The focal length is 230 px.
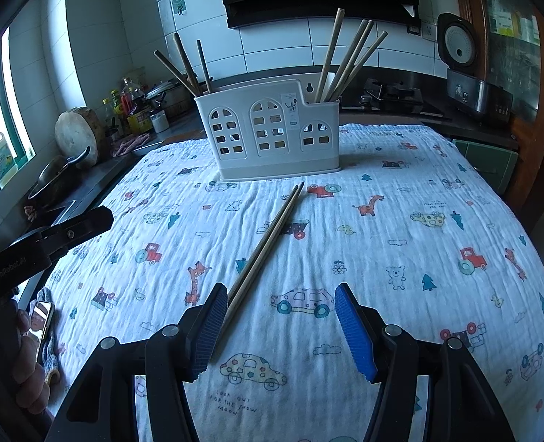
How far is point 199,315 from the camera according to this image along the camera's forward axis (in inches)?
3.41

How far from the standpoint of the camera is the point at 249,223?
0.26 metres

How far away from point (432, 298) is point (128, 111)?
112.7cm

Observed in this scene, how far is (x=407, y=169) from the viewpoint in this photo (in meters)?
0.31

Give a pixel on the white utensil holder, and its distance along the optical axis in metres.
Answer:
(273, 135), 0.292 metres

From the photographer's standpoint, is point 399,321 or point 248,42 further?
point 248,42

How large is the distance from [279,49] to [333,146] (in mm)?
913

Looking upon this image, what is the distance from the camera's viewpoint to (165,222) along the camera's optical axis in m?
0.30

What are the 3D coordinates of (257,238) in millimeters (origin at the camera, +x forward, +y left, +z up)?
(246, 15, -19)

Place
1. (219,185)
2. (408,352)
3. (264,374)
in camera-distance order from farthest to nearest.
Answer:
1. (219,185)
2. (264,374)
3. (408,352)

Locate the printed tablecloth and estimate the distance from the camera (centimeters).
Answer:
(408,245), 20.1 centimeters

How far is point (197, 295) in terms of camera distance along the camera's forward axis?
20.2cm

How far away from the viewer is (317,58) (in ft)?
2.85

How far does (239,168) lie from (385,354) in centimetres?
31.5

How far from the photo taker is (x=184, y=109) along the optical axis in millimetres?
948

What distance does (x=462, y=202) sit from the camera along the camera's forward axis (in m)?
0.23

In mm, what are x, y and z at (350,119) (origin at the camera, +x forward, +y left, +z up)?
(499, -192, 254)

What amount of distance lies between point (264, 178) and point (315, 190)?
83mm

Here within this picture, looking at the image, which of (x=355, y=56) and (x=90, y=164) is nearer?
(x=355, y=56)
